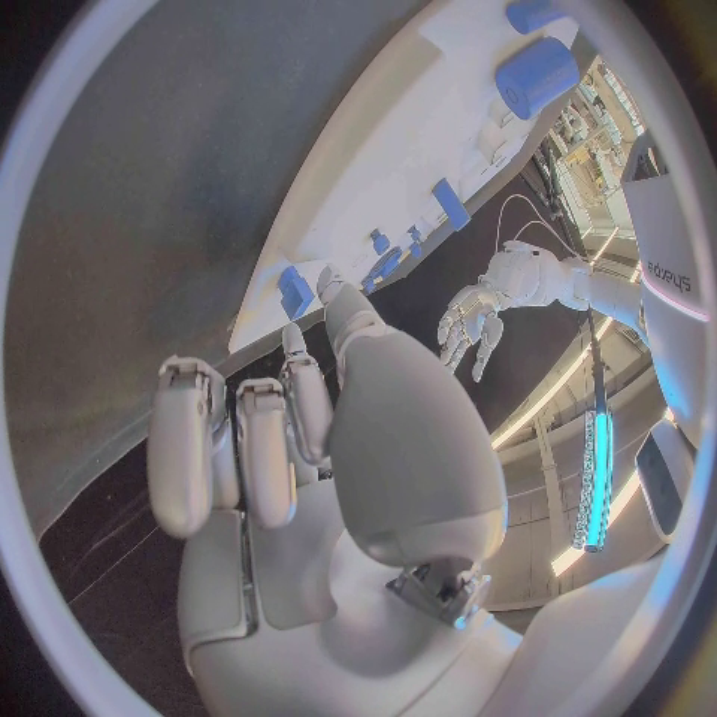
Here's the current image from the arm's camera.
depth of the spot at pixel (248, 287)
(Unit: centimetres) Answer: 11.7cm
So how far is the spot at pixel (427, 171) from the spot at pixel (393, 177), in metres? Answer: 0.037m
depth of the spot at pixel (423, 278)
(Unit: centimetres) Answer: 82.1cm
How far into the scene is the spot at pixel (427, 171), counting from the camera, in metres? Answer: 0.109m
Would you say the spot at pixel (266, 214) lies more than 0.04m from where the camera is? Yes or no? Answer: yes
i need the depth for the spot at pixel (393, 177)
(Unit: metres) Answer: 0.095m
